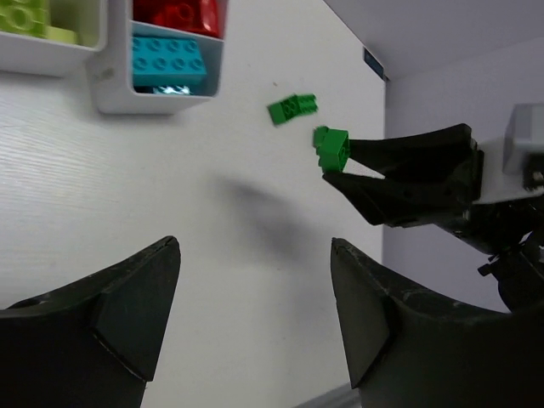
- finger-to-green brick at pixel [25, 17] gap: 22 centimeters
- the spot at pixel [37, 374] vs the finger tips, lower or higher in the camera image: lower
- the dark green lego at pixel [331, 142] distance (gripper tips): 20 centimeters
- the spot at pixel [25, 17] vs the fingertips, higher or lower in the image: higher
